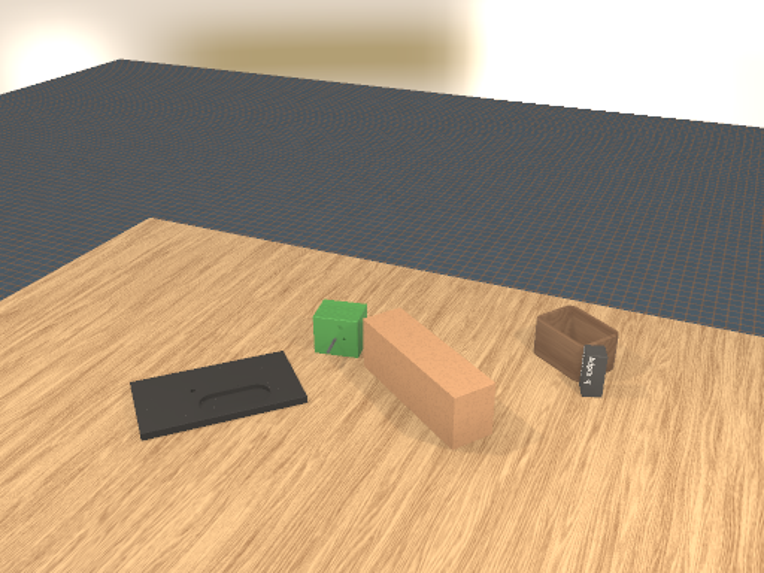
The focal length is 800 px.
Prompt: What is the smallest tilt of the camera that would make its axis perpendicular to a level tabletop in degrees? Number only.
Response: 62

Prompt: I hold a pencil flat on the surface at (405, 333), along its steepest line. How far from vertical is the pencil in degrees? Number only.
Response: 90

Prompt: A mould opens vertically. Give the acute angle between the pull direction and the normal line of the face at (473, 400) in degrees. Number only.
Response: 89

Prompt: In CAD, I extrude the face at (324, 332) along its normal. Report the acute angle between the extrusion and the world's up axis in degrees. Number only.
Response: 89

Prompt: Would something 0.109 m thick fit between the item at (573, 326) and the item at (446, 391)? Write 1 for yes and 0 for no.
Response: 1

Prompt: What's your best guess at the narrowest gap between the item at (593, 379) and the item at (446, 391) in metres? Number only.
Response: 0.146

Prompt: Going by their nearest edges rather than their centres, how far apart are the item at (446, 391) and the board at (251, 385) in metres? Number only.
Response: 0.096

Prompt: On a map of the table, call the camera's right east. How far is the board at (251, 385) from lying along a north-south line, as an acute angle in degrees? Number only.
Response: 69

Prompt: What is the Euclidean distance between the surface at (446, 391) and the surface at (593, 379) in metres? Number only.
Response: 0.220

